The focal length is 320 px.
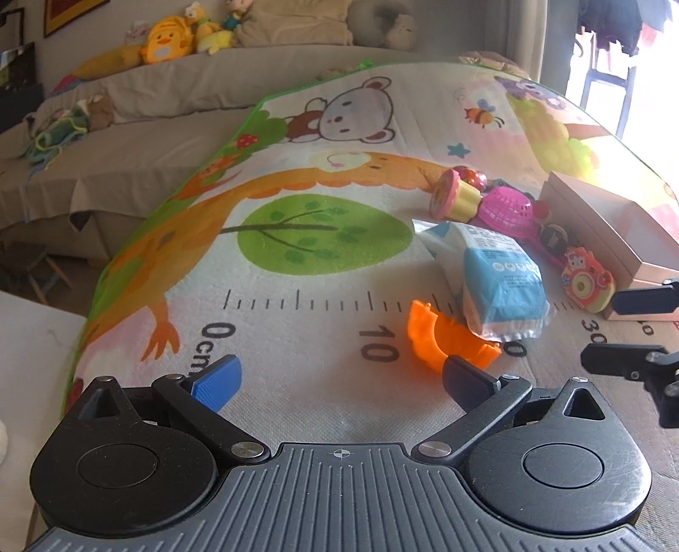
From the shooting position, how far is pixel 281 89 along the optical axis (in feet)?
3.53

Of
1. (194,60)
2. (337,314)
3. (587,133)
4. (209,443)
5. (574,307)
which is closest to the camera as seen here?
(209,443)

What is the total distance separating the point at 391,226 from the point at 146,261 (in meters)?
0.28

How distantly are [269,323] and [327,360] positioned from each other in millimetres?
47

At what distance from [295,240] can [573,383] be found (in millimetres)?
238

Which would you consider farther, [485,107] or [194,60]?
[194,60]

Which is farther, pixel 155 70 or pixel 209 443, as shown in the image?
pixel 155 70

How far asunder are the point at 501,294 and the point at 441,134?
0.49 m

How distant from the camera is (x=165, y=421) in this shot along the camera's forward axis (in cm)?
8.4

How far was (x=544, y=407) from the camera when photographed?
0.08 m

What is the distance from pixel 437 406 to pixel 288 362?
0.09m

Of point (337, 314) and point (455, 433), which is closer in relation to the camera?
point (455, 433)

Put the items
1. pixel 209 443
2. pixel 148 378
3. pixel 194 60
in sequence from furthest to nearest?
pixel 194 60
pixel 148 378
pixel 209 443

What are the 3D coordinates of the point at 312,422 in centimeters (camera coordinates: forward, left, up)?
(14.8, 1.4, -7.1)

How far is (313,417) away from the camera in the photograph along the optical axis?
0.493 feet

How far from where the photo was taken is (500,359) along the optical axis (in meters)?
0.19

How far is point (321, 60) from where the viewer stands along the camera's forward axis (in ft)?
3.30

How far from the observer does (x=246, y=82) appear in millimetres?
1059

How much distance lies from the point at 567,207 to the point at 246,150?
0.62 m

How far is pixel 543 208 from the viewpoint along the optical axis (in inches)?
11.77

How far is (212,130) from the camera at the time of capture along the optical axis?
817 millimetres

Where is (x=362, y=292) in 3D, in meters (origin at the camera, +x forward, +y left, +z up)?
(0.229, -0.016, -0.008)

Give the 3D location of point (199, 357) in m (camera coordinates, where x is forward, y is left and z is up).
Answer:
(0.175, 0.085, -0.046)
